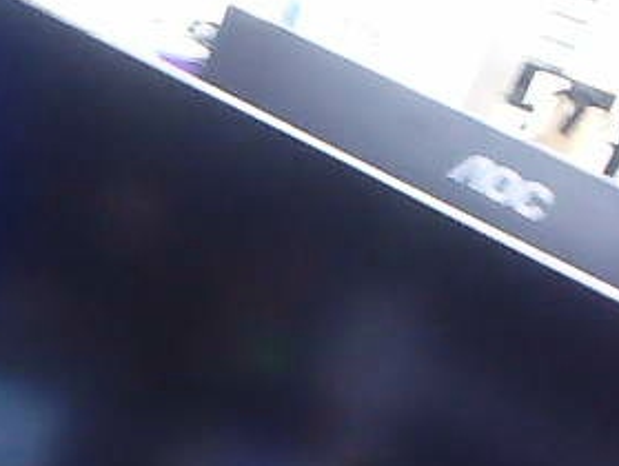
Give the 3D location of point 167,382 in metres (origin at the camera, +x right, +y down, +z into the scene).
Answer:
(-0.081, 0.085, 0.568)

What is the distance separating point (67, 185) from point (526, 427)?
11.63 inches

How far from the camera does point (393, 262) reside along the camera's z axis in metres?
0.50

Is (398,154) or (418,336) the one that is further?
(398,154)

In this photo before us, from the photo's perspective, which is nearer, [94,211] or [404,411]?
[404,411]

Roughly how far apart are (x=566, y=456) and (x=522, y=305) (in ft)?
0.23

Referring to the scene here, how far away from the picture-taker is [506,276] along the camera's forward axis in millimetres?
474

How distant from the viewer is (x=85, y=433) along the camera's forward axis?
1.965 feet

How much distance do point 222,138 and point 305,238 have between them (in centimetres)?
7.1

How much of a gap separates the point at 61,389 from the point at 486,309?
273 millimetres

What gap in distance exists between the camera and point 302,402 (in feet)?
1.73

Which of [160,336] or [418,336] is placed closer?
[418,336]

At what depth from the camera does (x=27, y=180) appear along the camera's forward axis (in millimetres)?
605

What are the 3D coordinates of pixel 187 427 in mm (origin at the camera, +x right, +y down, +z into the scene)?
(-69, 110, 563)

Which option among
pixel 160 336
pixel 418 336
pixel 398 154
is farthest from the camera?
pixel 398 154

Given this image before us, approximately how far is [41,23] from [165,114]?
0.10m

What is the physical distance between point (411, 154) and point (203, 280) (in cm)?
22.8

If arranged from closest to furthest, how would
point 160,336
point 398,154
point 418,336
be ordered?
point 418,336, point 160,336, point 398,154

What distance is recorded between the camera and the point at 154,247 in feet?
1.85

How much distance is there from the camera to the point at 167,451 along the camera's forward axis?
22.49 inches

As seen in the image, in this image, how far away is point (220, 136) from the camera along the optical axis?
0.54 metres

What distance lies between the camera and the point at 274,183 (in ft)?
1.73

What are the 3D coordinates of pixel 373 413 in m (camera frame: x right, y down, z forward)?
(0.032, 0.091, 0.509)
